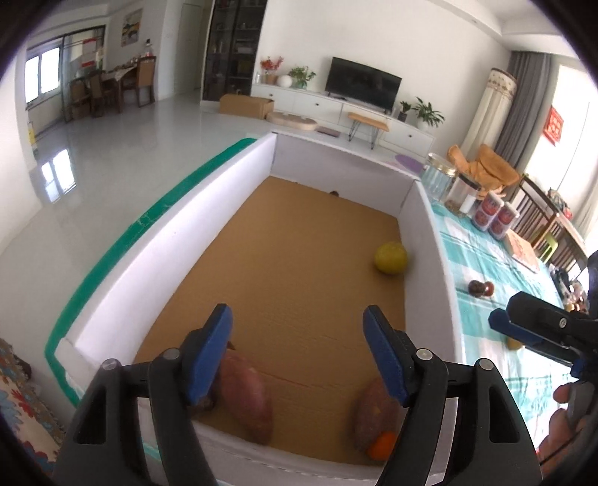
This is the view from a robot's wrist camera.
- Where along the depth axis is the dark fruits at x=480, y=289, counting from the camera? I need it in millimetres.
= 322
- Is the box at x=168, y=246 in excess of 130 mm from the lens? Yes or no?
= yes
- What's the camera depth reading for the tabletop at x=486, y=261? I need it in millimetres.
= 428
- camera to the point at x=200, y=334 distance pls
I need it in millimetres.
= 82
